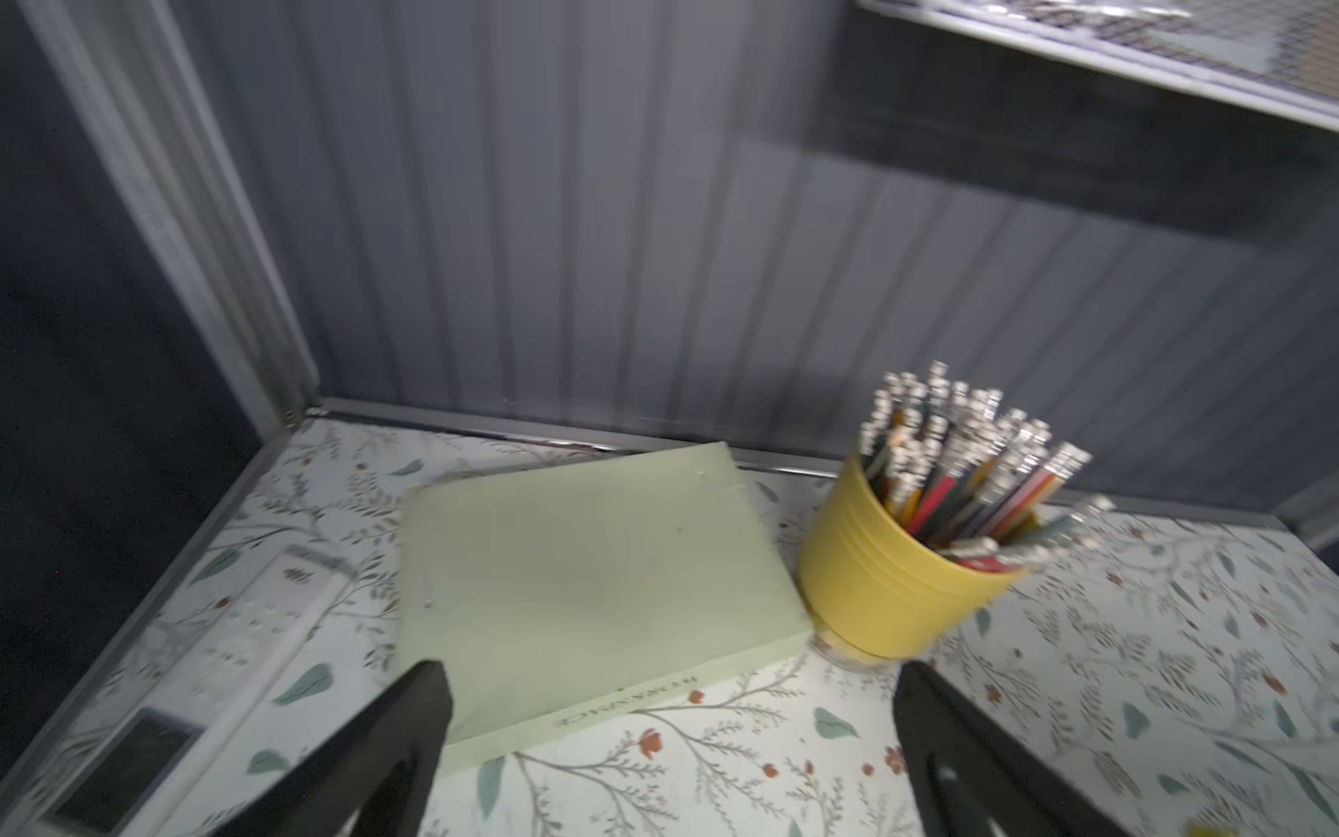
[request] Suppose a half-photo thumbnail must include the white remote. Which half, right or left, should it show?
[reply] left
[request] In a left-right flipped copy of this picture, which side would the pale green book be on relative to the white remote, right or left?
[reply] left
